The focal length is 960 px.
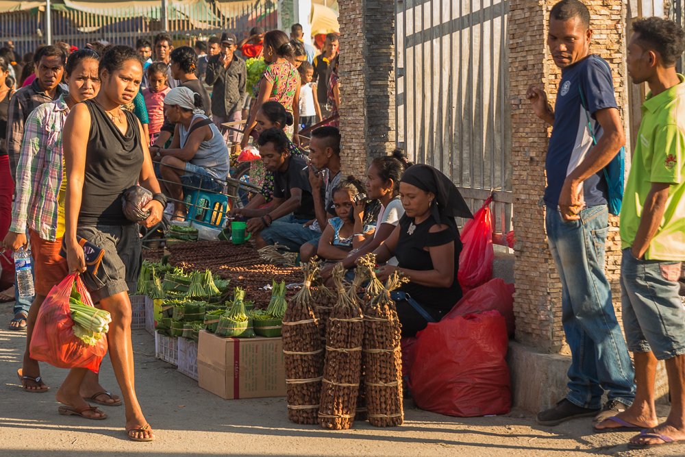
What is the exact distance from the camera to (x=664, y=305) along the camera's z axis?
4.42 metres

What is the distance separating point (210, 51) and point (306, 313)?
38.6 feet

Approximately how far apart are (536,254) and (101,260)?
2356mm

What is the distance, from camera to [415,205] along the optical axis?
224 inches

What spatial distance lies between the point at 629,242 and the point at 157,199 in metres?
2.39

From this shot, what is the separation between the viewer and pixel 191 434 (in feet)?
16.2

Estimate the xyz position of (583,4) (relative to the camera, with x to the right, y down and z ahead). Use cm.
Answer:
(123, -114, 488)

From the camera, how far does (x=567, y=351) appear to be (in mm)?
5348

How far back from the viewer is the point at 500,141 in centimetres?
645

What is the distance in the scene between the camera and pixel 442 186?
18.6 feet

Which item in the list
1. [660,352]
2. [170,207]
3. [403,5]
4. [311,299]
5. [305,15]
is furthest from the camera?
[305,15]

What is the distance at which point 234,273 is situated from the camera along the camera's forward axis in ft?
24.6

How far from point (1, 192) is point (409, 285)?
13.8 ft

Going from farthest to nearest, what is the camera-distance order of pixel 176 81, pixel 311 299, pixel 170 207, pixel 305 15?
pixel 305 15
pixel 176 81
pixel 170 207
pixel 311 299

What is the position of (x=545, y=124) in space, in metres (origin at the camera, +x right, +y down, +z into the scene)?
(1.12, -0.57, 5.27)

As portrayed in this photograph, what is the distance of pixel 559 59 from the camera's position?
15.7 feet

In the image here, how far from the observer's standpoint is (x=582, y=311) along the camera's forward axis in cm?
480

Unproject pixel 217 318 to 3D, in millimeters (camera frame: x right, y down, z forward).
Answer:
(-768, 552, 5879)

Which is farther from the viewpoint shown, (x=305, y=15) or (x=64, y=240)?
(x=305, y=15)

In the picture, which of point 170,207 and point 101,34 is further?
point 101,34

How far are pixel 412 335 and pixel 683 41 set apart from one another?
2.29 meters

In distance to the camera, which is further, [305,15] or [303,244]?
[305,15]

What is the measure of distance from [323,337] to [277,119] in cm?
442
